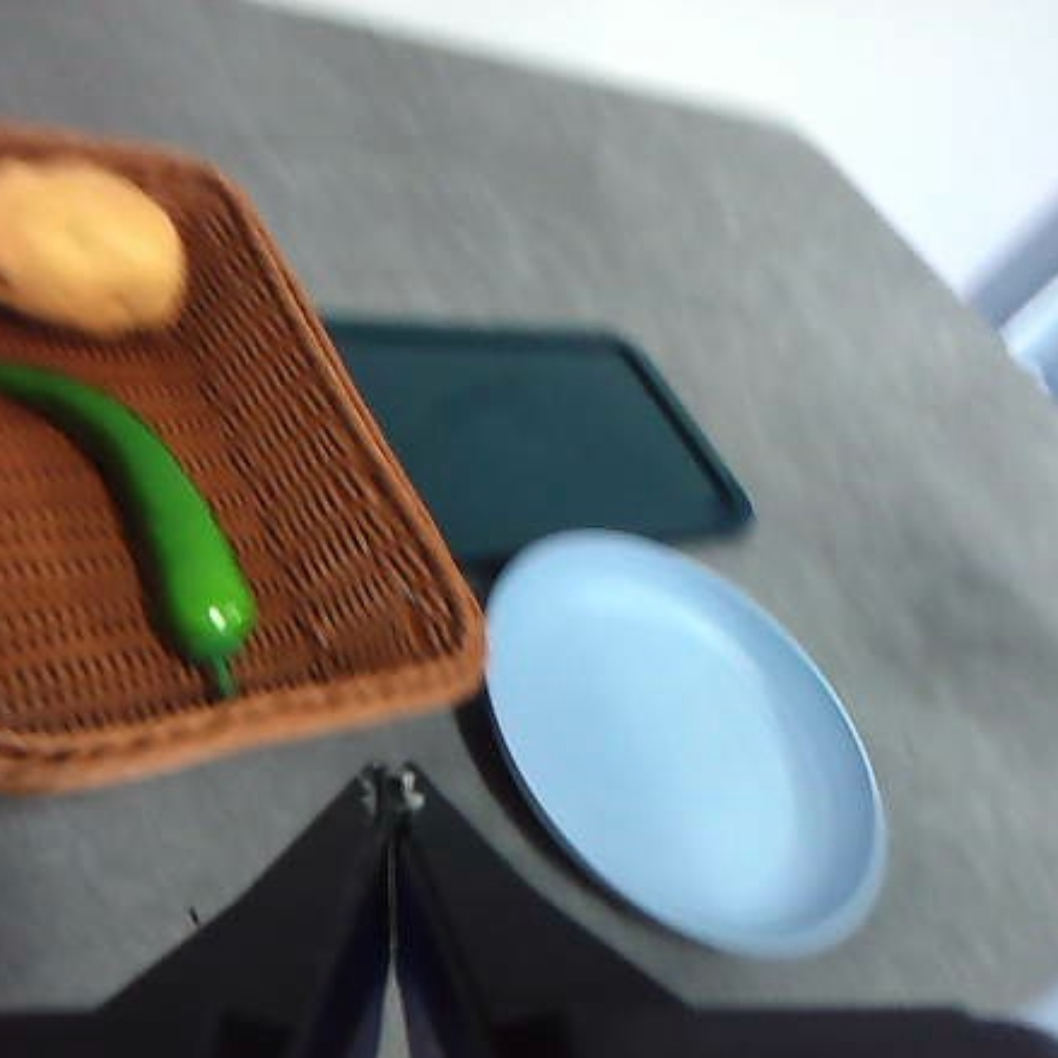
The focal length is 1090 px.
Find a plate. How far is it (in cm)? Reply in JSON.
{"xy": [683, 733], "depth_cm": 49.0}
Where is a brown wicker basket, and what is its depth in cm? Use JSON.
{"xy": [326, 507], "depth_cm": 43.1}
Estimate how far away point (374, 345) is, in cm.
55.9
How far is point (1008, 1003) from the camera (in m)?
0.48
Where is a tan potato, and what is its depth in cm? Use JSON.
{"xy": [68, 239], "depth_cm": 41.4}
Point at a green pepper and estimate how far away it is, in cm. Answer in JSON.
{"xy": [138, 502], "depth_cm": 39.1}
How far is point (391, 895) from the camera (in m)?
0.12
